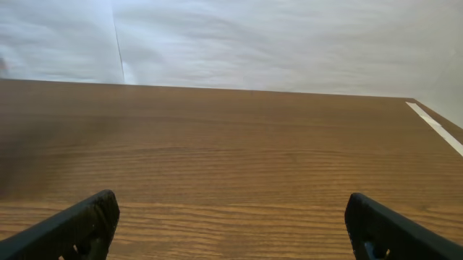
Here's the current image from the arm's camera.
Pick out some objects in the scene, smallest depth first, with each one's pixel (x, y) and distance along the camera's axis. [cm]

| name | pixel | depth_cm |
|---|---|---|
| white tape strip | [454, 143] | 48.3 |
| white plastic sheet | [70, 40] | 55.0 |

